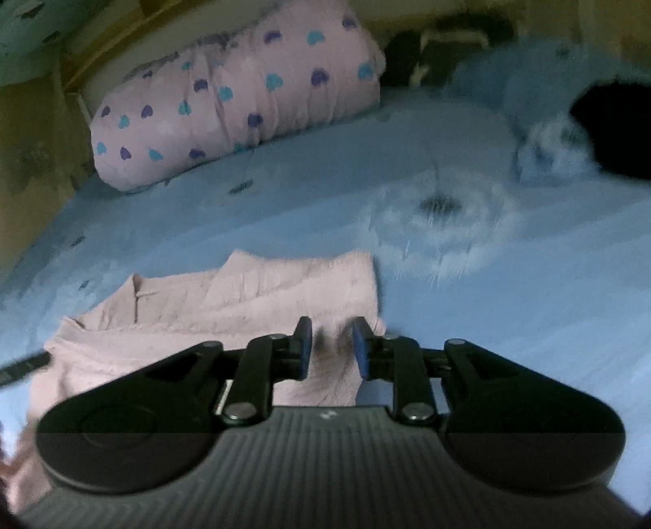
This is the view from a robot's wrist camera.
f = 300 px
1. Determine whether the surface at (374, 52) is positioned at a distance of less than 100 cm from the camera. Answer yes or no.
yes
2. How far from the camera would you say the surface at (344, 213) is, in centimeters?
34.5 cm
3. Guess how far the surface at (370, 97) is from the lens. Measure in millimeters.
659 mm
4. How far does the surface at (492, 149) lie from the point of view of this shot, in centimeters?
38.3 cm
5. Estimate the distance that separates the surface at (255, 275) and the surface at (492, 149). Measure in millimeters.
370 mm
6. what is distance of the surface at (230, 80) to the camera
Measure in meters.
0.602 m
